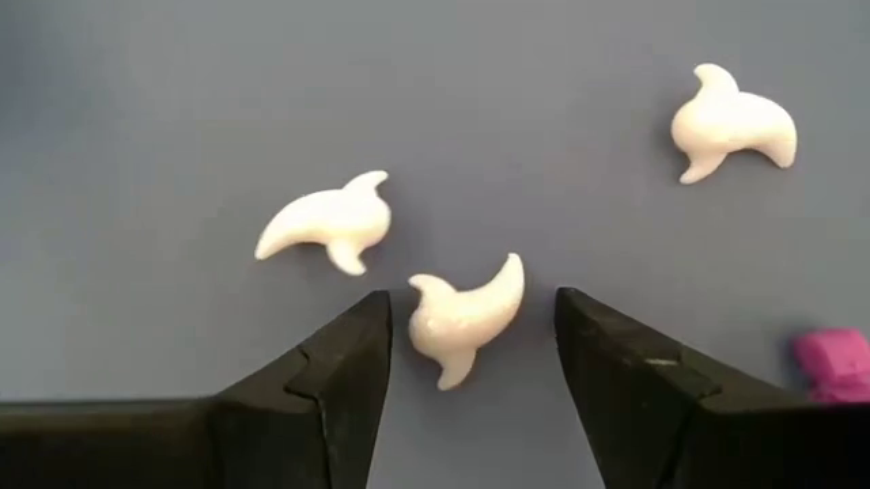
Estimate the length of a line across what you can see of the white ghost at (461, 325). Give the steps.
Actual span ≈ 2.6 cm
Edges: (409, 337), (515, 313)
Apparent span = √((515 - 409)² + (337 - 313)²) = 109 px
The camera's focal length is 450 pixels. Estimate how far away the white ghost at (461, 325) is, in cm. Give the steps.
Distance from the camera = focal length · actual span / apparent span = 450 · 2.6 / 109 = 10.7 cm
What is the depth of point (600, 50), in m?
0.11
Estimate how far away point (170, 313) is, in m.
0.11
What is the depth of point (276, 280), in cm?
11.3
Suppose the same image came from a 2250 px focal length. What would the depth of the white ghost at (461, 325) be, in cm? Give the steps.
Distance from the camera = focal length · actual span / apparent span = 2250 · 2.6 / 109 = 53.7 cm
